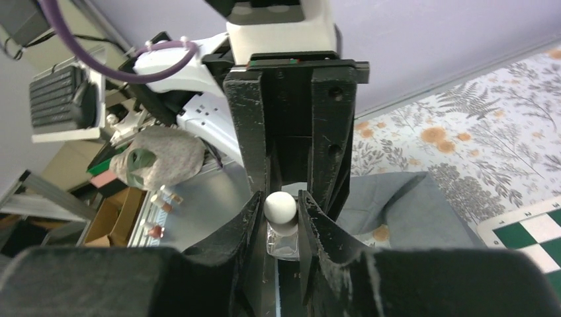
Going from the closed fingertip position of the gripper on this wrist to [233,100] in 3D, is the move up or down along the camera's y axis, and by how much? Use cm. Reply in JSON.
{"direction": "up", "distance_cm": 5.2}

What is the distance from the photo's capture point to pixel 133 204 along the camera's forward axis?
215.4 cm

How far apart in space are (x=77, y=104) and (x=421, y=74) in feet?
2.631

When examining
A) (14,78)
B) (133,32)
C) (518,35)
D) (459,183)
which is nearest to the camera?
(459,183)

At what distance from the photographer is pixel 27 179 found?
1827 mm

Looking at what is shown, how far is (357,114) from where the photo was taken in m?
0.751

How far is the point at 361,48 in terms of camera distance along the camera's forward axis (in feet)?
2.206

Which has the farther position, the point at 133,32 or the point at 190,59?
the point at 133,32

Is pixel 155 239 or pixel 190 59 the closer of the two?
pixel 190 59

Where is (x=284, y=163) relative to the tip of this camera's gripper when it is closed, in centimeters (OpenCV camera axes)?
(0.2, -1.7, 5.4)

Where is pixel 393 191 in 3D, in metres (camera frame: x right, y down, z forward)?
(0.177, 0.048, 0.456)

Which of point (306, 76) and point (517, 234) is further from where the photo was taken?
point (517, 234)

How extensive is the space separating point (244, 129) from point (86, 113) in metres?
0.594

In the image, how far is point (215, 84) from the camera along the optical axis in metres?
0.322

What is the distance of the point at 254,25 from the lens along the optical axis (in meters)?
0.156

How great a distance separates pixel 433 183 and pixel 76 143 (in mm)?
2641

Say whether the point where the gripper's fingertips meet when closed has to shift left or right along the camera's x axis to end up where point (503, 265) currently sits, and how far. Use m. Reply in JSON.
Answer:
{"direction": "right", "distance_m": 0.026}

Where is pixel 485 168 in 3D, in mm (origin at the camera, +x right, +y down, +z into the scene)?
(352, 12, 493)

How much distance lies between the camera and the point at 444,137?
0.569m

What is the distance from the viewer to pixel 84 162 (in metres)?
2.311

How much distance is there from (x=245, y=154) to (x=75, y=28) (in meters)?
0.654

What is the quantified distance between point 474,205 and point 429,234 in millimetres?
120

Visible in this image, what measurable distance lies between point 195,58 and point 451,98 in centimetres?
56.5

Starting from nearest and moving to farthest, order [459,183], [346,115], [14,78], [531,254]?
[346,115] → [531,254] → [459,183] → [14,78]

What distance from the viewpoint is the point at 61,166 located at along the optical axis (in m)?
2.167

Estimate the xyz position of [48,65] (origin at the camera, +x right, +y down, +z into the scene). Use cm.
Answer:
(-61.0, -25.2, 73.5)

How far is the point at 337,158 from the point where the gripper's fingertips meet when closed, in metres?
0.039
